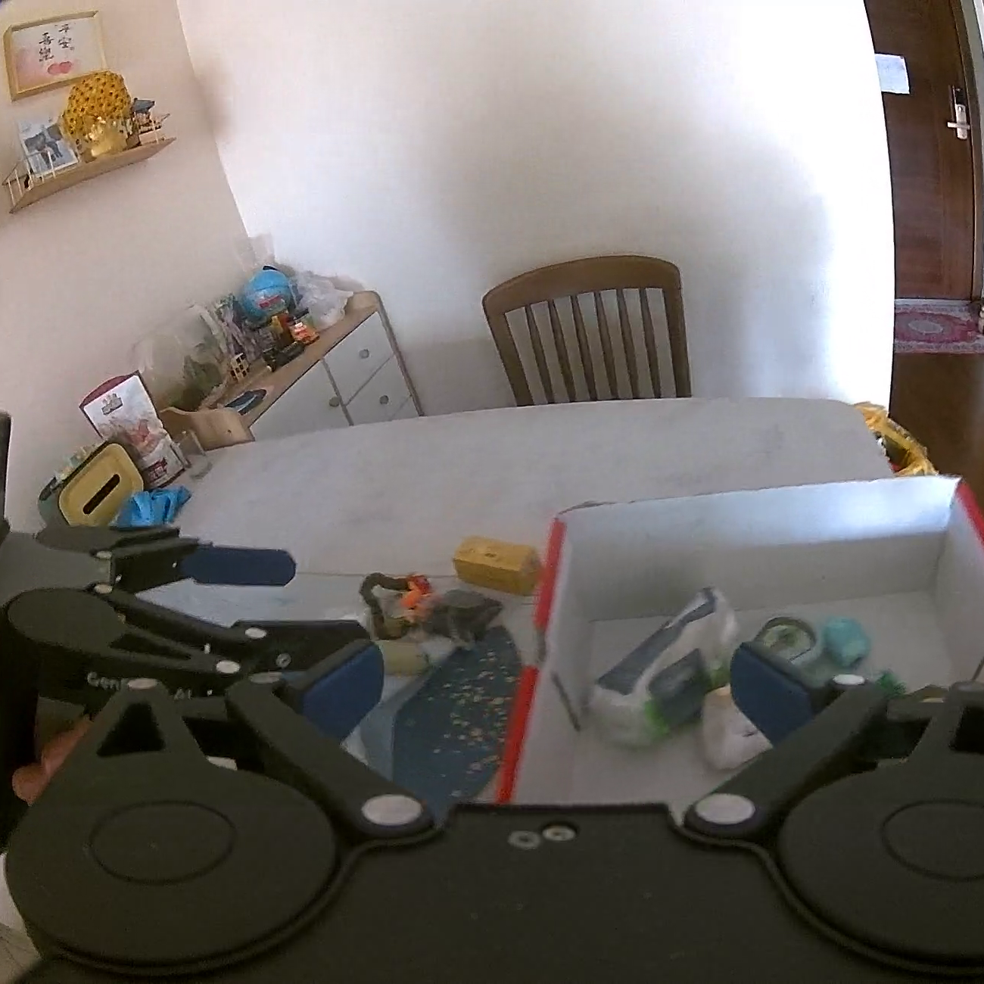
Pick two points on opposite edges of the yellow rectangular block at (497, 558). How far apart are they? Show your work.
Real size ≈ 4.2 cm
Endpoints: (492, 589), (501, 540)
Apparent size = √((501 − 492)² + (589 − 540)²) = 50 px
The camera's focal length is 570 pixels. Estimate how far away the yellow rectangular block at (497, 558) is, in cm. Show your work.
Depth = focal length × real size / apparent size = 570 × 4.2 / 50 = 47.9 cm
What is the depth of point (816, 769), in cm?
6.4
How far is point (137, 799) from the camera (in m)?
0.046
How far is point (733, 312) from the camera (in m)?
1.221
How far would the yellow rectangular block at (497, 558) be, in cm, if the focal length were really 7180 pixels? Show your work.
Depth = focal length × real size / apparent size = 7180 × 4.2 / 50 = 603.1 cm
